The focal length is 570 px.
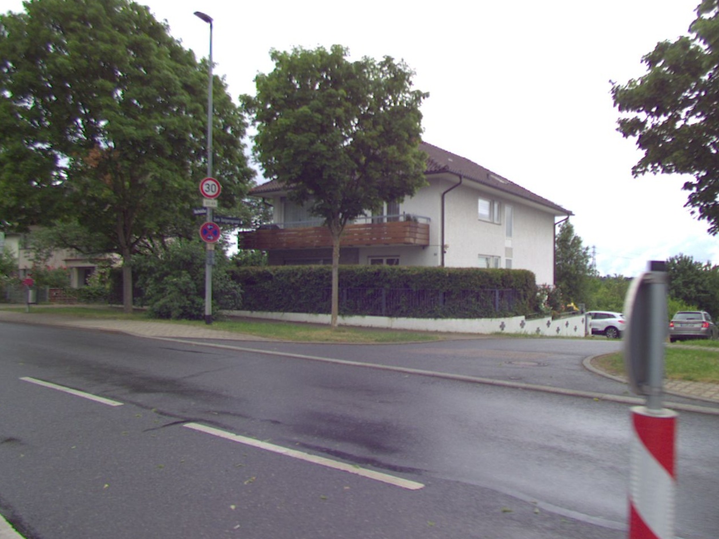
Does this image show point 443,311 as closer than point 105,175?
Yes

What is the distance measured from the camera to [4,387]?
27.5 feet

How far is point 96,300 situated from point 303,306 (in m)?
19.6

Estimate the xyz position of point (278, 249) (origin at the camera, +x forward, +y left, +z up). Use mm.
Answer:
(28072, 3833, 960)

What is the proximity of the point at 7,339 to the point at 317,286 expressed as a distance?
1012 centimetres

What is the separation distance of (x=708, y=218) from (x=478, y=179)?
1714 cm

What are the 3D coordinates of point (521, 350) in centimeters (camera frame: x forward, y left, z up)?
(1313, -382, -184)

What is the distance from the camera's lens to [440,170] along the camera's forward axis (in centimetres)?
2341

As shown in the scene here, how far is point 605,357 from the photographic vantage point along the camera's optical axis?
11.0 metres

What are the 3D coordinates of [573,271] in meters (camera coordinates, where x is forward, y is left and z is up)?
(41.29, -15.94, -0.15)

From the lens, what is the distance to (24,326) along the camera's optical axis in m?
19.2

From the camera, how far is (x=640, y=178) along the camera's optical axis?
1141 centimetres

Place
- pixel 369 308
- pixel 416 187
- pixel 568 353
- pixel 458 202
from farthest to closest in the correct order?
1. pixel 458 202
2. pixel 369 308
3. pixel 416 187
4. pixel 568 353

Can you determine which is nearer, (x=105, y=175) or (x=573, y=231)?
(x=105, y=175)

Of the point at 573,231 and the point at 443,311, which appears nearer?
the point at 443,311

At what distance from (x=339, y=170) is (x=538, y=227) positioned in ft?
73.2

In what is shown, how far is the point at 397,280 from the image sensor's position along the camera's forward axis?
19.8 m

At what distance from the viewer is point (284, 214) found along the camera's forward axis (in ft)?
101

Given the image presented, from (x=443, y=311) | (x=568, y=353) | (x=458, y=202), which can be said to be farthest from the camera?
(x=458, y=202)

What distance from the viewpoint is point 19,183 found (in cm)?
1946

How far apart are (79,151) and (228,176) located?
20.3 feet

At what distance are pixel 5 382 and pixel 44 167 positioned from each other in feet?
43.7

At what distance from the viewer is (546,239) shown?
115 feet
